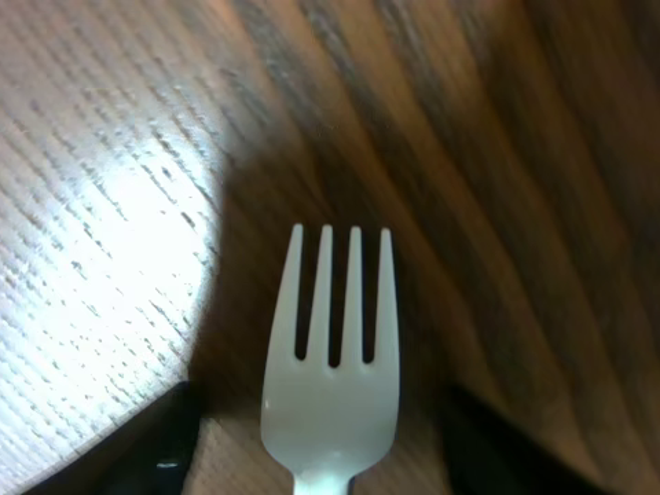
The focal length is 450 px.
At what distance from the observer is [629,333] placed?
9.1 cm

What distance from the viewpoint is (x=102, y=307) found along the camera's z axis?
0.088 metres

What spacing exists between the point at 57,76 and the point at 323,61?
1.73 inches

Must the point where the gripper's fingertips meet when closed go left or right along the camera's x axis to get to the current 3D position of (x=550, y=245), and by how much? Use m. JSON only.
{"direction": "right", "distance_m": 0.045}

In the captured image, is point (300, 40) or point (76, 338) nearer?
point (300, 40)

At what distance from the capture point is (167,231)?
0.269 ft

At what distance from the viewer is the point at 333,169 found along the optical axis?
0.078m

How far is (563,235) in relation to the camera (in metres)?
0.083

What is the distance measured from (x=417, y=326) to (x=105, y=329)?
0.210 feet

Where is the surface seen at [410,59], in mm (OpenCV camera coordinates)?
(13, -30, 71)

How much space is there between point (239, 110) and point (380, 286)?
1.57 inches

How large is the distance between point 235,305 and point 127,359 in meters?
0.028

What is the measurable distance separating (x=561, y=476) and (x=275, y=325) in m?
0.050

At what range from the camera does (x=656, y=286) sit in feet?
0.285

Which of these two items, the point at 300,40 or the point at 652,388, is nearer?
the point at 300,40

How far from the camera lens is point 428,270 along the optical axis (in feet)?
0.280

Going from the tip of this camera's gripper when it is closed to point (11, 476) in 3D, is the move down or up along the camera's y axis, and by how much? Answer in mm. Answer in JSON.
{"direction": "down", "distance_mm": 23}

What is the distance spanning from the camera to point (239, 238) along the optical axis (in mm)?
83

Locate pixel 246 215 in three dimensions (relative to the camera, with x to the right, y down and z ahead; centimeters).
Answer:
(-1.5, -0.6, 8.1)

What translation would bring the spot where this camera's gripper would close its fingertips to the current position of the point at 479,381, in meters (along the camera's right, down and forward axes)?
(0.036, -0.005, 0.000)

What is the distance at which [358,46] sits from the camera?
70 millimetres

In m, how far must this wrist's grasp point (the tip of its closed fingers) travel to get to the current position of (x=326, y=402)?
0.012

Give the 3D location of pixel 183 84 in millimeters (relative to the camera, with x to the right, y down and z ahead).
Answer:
(-24, -27, 72)

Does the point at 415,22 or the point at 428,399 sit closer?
the point at 415,22

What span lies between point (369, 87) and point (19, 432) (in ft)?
0.359
